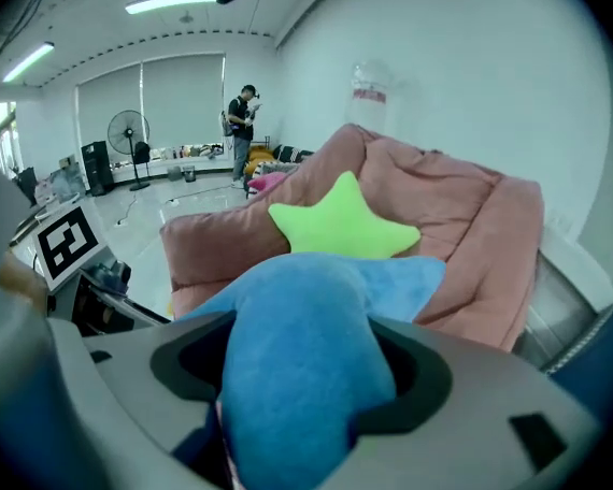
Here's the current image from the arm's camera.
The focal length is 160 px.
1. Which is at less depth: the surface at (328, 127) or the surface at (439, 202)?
The surface at (439, 202)
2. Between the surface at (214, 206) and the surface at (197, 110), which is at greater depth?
The surface at (197, 110)
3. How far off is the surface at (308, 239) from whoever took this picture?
About 0.38 meters
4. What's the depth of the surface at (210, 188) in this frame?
About 2.18 meters
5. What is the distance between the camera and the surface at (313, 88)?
About 1.39 meters
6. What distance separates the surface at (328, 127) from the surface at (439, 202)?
About 1.48 meters
